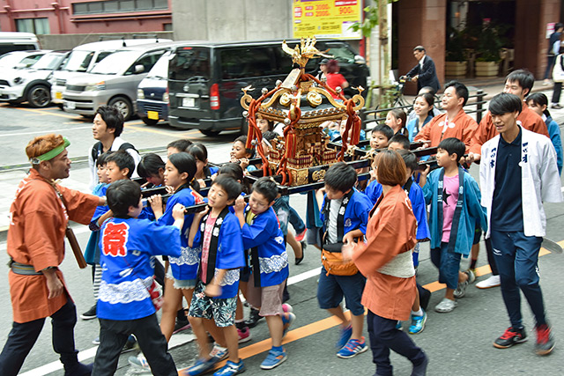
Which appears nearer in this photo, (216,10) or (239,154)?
(239,154)

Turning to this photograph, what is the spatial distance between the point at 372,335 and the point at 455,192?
1.67 m

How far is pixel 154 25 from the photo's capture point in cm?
2336

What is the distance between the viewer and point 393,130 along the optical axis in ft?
19.6

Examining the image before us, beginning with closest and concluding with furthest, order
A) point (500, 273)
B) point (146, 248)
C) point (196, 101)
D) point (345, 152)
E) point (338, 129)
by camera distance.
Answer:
point (146, 248), point (500, 273), point (345, 152), point (338, 129), point (196, 101)

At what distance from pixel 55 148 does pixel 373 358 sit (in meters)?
2.44

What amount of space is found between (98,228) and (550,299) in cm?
375

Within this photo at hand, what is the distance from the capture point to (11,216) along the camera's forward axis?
360cm

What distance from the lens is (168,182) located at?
13.4ft

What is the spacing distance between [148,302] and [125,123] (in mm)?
11933

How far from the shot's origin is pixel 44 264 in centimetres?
349

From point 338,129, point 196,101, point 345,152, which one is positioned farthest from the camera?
point 196,101

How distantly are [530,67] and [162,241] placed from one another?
18.8 metres

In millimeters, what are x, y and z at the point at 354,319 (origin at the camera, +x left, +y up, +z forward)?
(-520, -940, 4188)

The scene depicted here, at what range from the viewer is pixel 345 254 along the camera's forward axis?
143 inches

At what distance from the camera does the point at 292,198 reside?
27.5 ft

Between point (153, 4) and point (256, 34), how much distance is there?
5844mm

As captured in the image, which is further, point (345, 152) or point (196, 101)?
point (196, 101)

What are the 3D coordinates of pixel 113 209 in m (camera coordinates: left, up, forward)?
(0.99, -0.12, 3.45)

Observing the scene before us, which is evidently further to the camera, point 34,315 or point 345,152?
point 345,152

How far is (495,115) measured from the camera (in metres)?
3.99

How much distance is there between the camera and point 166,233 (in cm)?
349

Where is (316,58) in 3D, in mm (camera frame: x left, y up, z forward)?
(-812, 3021, 13648)
